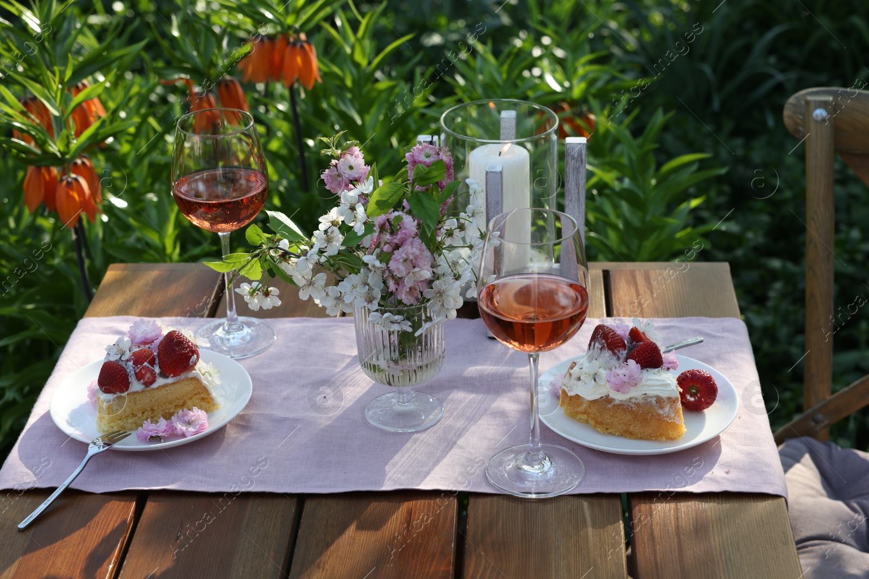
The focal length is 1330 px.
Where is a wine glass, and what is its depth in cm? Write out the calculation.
Position in the image: (533, 325)
Edge pixels: (533, 208), (535, 495)
Apparent size = √((535 - 533)² + (495 - 208)²) = 287 px
Actual size ≈ 21.6 cm
Depth = focal length × actual size / apparent size = 1330 × 21.6 / 287 = 100.1 cm
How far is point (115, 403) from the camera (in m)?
1.11
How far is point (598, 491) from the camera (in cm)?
105.0
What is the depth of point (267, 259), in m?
1.08
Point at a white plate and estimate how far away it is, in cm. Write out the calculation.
Position in the image: (84, 411)
Edge pixels: (51, 414), (251, 392)
Apparent size = √((251 - 51)² + (414 - 392)²) = 201 px
Actual size ≈ 17.5 cm
Depth = focal length × actual size / apparent size = 1330 × 17.5 / 201 = 115.8 cm
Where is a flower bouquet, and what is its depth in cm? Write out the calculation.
Position in the image: (372, 242)
Edge pixels: (211, 266), (482, 221)
Apparent size = √((482 - 211)² + (266 - 221)²) = 275 px
Actual size ≈ 21.9 cm
Depth = focal length × actual size / apparent size = 1330 × 21.9 / 275 = 105.9 cm
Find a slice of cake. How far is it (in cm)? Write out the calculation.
Position in the image: (151, 379)
Edge pixels: (96, 402), (199, 357)
Apparent size = √((199 - 96)² + (402 - 357)²) = 112 px
Actual size ≈ 9.5 cm
Depth = focal length × actual size / apparent size = 1330 × 9.5 / 112 = 112.8 cm
